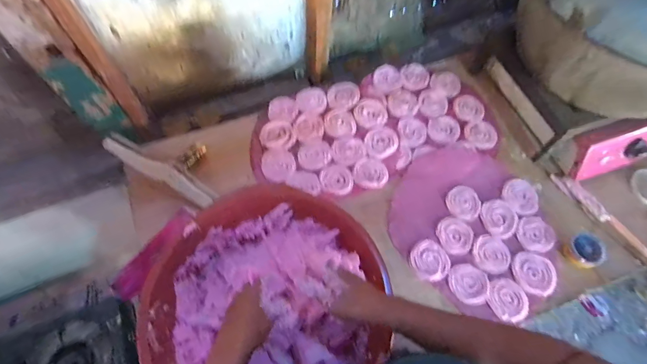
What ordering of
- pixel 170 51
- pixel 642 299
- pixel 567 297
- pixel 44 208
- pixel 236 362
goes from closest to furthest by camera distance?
pixel 236 362, pixel 567 297, pixel 170 51, pixel 44 208, pixel 642 299

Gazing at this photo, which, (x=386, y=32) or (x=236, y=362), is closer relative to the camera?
(x=236, y=362)

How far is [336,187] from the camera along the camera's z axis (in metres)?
0.762

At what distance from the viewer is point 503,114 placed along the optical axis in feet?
2.901

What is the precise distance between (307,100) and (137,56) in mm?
391

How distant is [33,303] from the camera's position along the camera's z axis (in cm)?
110.8

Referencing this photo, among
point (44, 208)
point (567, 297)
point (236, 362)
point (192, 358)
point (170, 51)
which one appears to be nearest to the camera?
point (236, 362)

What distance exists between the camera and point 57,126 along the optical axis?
83.6 cm

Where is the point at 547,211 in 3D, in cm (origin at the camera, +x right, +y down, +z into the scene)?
(51.5, 6.8, 78.7)

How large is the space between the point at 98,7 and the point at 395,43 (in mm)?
786

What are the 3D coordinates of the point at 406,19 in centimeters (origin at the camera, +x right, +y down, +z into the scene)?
(24.9, -49.1, 103.5)

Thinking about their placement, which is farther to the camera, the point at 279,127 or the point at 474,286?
the point at 279,127

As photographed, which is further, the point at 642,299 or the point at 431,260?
the point at 642,299

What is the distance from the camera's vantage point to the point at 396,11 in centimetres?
100.3

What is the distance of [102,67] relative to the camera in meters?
0.670

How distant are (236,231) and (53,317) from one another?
2.923ft

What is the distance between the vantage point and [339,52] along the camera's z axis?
3.392ft

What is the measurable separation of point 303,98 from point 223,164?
0.264 metres

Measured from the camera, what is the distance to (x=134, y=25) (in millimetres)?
689

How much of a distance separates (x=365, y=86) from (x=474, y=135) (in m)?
0.298

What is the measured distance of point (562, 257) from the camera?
2.317 feet

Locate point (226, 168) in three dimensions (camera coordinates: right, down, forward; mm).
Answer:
(-222, -30, 781)

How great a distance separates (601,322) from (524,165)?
1.213 meters
